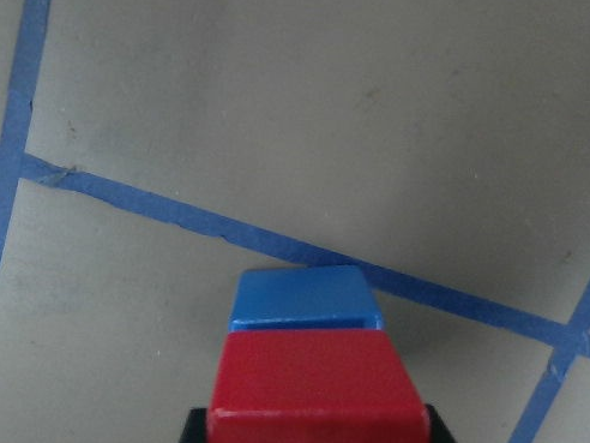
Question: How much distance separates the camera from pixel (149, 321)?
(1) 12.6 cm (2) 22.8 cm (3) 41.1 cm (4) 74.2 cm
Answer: 2

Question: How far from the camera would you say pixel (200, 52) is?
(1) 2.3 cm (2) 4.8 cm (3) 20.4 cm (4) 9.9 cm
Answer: 3

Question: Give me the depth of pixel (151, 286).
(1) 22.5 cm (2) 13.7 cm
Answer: 1

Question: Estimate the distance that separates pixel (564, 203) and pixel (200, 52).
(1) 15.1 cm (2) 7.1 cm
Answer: 1

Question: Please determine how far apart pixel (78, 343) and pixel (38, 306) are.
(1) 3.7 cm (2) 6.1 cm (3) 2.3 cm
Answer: 3

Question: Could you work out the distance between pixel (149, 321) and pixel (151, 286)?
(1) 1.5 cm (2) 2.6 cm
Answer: 1

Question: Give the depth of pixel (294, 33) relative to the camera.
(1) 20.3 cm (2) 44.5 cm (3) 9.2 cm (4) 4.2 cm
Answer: 1

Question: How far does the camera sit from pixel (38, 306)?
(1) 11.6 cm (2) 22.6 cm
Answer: 2

